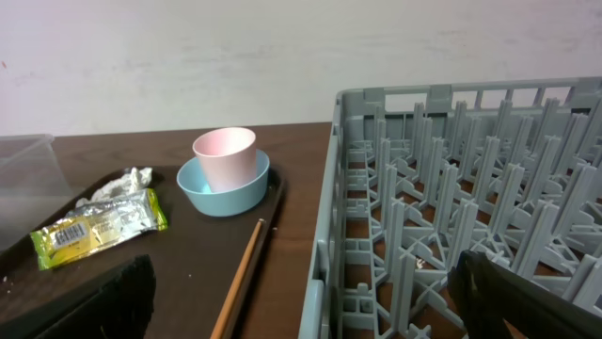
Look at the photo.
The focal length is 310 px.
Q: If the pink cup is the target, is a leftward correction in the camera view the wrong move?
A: no
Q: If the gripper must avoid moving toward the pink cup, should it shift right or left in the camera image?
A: right
